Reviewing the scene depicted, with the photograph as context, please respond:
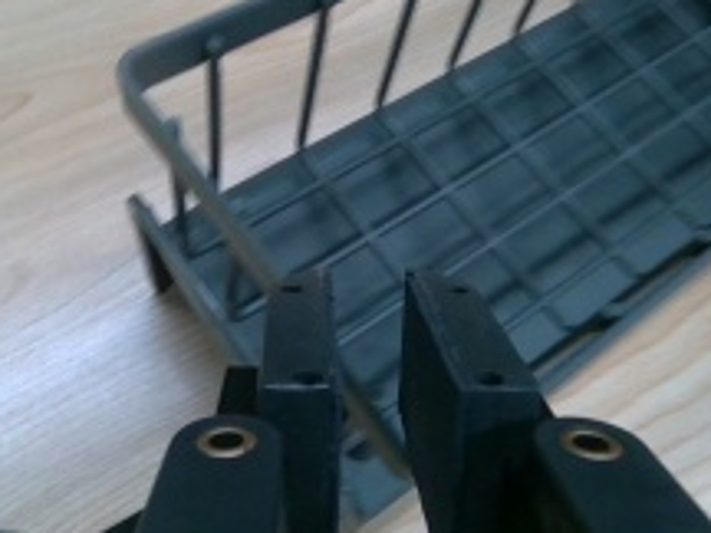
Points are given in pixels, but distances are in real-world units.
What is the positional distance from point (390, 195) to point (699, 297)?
115 millimetres

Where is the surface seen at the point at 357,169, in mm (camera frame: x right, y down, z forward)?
(0, -30, 221)

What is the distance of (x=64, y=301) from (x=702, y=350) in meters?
0.20

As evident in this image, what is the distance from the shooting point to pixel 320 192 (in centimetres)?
21.5

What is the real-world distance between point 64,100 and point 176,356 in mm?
101

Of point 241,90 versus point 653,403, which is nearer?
point 653,403

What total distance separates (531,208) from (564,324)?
0.128ft

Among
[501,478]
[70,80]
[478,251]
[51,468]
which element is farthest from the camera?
[70,80]

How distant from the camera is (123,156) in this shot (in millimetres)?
235

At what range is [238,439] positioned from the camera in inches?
2.78

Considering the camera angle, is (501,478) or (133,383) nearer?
(501,478)

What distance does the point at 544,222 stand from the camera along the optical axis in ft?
0.75

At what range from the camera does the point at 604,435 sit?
73mm

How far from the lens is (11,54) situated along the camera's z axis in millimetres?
244

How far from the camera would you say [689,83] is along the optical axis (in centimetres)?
26.9

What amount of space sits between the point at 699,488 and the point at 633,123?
0.400ft

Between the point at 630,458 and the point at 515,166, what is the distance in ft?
0.58

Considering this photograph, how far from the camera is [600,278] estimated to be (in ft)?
0.74

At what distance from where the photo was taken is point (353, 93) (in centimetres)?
26.1

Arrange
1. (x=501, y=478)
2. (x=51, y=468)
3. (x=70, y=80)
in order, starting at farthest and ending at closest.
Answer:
(x=70, y=80) → (x=51, y=468) → (x=501, y=478)

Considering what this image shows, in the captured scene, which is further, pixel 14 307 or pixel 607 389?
pixel 607 389

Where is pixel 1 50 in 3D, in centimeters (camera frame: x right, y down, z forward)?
(-12.5, -7.6, 24.4)

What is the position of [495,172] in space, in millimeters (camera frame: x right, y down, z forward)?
(44, -30, 234)
